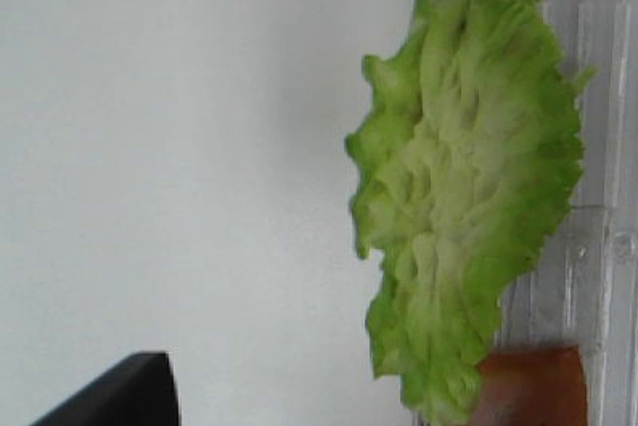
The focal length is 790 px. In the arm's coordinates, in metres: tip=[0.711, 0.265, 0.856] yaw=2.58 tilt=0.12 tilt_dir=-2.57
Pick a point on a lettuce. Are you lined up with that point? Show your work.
Lettuce: at (468, 180)
Going straight down, the gripper lands at: (417, 285)
Gap right in the picture ≈ 0.015 m
Gap up in the picture ≈ 0.012 m
Picture right, in the arm's axes = (cos(yaw), sin(yaw)) = (cos(2.58), sin(2.58)) = (-0.846, 0.533)
Picture up, in the arm's axes = (-sin(yaw), cos(yaw)) = (-0.533, -0.846)
Move = gap right × picture right + gap up × picture up = 0.015 × (-0.846, 0.533) + 0.012 × (-0.533, -0.846) = (-0.019, -0.002) m
New position = tip + move = (0.711, 0.265) + (-0.019, -0.002) = (0.692, 0.263) m
Distance to move = √((-0.019)² + (-0.002)²) = 0.019 m
Lined up (within 0.02 m)? 0.019 < 0.02, so yes
